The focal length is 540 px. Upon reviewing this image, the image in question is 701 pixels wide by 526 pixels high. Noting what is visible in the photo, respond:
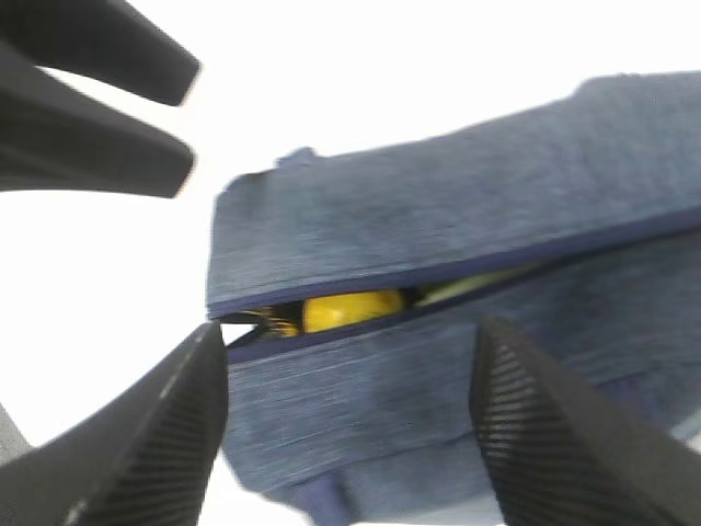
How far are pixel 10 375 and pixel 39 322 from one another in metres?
0.05

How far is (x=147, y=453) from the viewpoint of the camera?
75 millimetres

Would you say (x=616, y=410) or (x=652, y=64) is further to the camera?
(x=652, y=64)

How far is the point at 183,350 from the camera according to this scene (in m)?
0.10

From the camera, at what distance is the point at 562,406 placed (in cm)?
8.1

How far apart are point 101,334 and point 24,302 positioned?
9.2 centimetres

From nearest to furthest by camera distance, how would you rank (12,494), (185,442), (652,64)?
(12,494)
(185,442)
(652,64)

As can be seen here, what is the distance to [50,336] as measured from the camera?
0.45 metres

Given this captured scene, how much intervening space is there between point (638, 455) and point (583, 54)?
1.353 ft

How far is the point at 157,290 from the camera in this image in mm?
439

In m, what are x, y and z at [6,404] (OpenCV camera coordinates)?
(-0.276, 0.129, 0.431)

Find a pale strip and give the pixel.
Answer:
(473, 287)

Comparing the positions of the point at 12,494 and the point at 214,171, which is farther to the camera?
the point at 214,171

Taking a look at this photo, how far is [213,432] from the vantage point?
0.11 metres

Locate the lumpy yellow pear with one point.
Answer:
[353, 310]

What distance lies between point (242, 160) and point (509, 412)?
401 millimetres

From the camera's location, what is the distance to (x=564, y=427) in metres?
0.08

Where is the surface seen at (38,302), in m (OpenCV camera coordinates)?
(-0.270, 0.051, 0.467)

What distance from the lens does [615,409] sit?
82 mm
